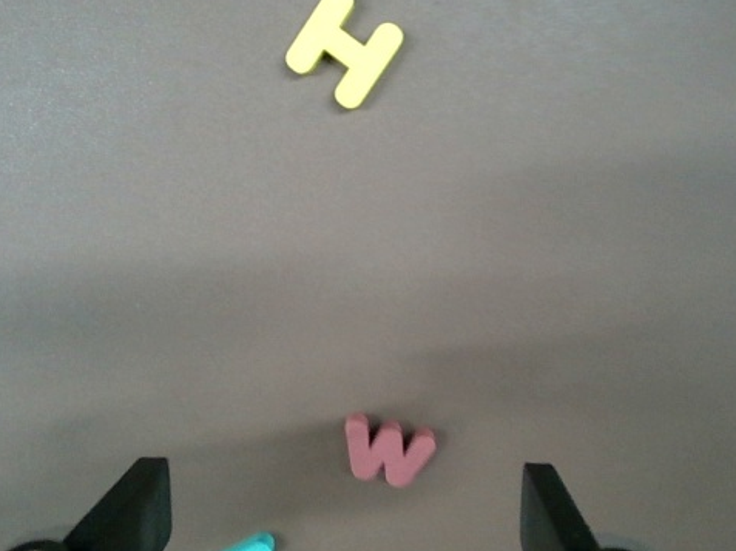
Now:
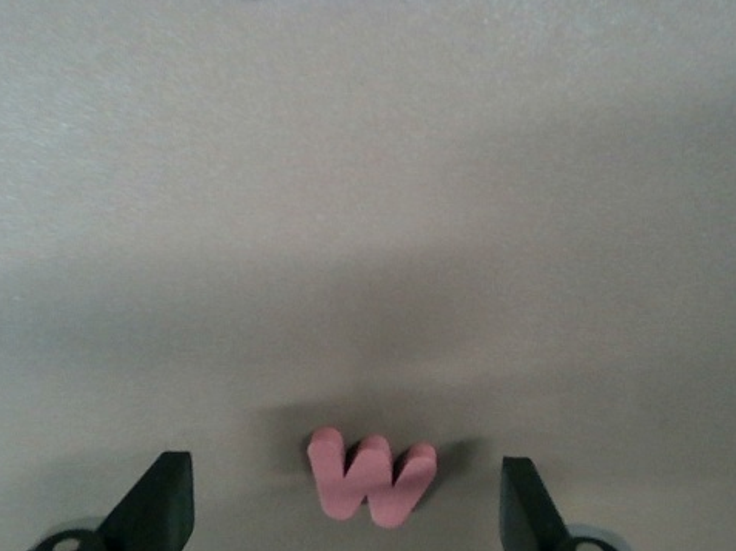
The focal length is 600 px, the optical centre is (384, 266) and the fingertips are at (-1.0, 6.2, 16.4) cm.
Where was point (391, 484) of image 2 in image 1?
[402, 456]
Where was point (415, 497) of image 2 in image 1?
[420, 466]
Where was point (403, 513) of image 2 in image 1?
[410, 477]
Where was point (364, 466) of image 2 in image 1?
[383, 442]
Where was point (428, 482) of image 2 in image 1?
[430, 455]
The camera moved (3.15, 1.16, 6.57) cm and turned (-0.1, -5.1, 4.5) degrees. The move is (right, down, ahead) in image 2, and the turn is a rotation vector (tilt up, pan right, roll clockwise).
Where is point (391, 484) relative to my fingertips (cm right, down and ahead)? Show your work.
Match in image 1: (402, 456)
Lens distortion: small
With the camera's turn undone = (402, 456) rotated by (0.1, 5.1, -4.5) degrees = (471, 452)
Disparity in x = 471 - 391 = 80 px
Pixels from centre = 471 - 384 = 87 px
Depth = (focal length · move right - pixels from centre · move ahead) / disparity = (600 · 3.15 - 87 · 6.57) / 80 = (1890 - 571.59) / 80 = 1318.41 / 80 = 16.5 cm
Right of the camera = (x - centre x) · depth / focal length = (391 - 384) · 16.5 / 600 = 0.2 cm
Down from the camera = (y - centre y) · depth / focal length = (484 - 266) · 16.5 / 600 = 6.0 cm
Offset = (right, down, depth) - fingertips = (0.2, 6.0, 16.5) - (-1.0, 6.2, 16.4) = (1.2, -0.2, 0.1) cm
Would the fingertips close on that exact spot? yes
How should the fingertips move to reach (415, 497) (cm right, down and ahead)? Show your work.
Match in image 1: (420, 466)
Lens distortion: small
With the camera's turn undone = (420, 466) rotated by (0.1, 5.1, -4.5) degrees = (490, 461)
Disparity in x = 490 - 415 = 75 px
Pixels from centre = 490 - 384 = 106 px
Depth = (focal length · move right - pixels from centre · move ahead) / disparity = (600 · 3.15 - 106 · 6.57) / 75 = (1890 - 696.42) / 75 = 1193.58 / 75 = 15.9 cm
Right of the camera = (x - centre x) · depth / focal length = (415 - 384) · 15.9 / 600 = 0.8 cm
Down from the camera = (y - centre y) · depth / focal length = (497 - 266) · 15.9 / 600 = 6.1 cm
Offset = (right, down, depth) - fingertips = (0.8, 6.1, 15.9) - (-1.0, 6.2, 16.4) = (1.8, -0.1, -0.5) cm
Would the fingertips close on that exact spot? yes
